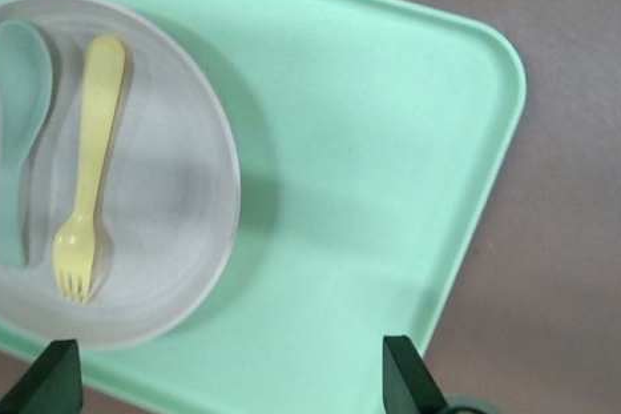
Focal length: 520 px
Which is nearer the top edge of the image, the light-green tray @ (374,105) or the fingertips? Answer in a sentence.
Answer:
The light-green tray @ (374,105) is closer to the top edge than the fingertips.
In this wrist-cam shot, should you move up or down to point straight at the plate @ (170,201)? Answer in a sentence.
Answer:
Head up to aim at the plate @ (170,201).
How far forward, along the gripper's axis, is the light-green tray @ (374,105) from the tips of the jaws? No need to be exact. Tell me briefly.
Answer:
11 centimetres from the fingertips.
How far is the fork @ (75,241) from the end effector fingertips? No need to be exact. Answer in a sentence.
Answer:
The fork is 17 centimetres away.
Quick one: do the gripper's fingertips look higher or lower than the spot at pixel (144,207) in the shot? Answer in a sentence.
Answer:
The gripper's fingertips are lower in the shot.
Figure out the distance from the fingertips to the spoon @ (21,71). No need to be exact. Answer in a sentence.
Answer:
Distance is 20 centimetres.
